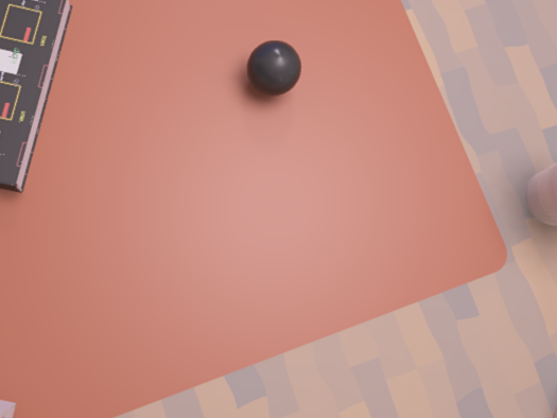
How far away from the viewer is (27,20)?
40.4cm

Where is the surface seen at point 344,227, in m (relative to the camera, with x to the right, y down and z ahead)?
(0.051, 0.014, 0.460)

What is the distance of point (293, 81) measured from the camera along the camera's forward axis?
43.9 cm

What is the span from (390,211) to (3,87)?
0.311m

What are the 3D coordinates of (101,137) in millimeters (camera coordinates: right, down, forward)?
(-136, -55, 427)

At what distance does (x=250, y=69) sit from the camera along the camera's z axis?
0.435 m

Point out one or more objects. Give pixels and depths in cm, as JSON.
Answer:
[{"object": "ball", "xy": [274, 68], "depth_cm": 42.7}]

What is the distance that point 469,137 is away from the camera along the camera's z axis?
1.644 feet

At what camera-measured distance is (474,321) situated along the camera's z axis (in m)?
0.472

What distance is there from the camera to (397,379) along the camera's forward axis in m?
0.449

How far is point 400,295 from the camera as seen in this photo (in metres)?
0.461

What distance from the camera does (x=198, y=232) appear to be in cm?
43.2
